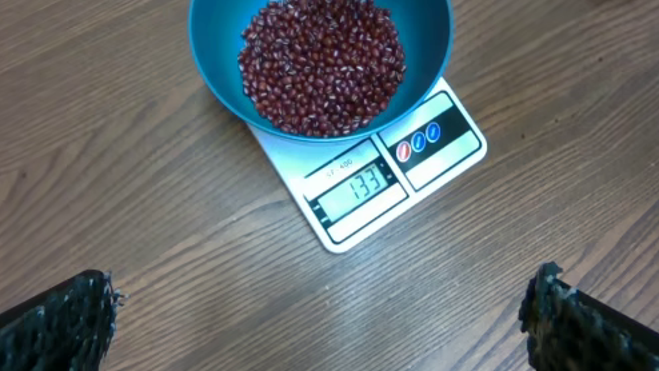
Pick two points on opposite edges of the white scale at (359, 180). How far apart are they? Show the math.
Actual span: about 15.2 cm
Edges: (291, 194), (452, 93)
Span in pixels = sqrt((452 - 291)^2 + (194 - 93)^2) = 190 px
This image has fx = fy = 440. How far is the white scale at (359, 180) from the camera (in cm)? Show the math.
Depth = focal length * actual span / span in pixels = 440 * 15.2 / 190 = 35.2 cm
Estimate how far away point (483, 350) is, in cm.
31.5
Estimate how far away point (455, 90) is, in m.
0.373
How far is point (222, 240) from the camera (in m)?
0.334
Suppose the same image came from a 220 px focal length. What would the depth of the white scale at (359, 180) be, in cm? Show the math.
Depth = focal length * actual span / span in pixels = 220 * 15.2 / 190 = 17.6 cm
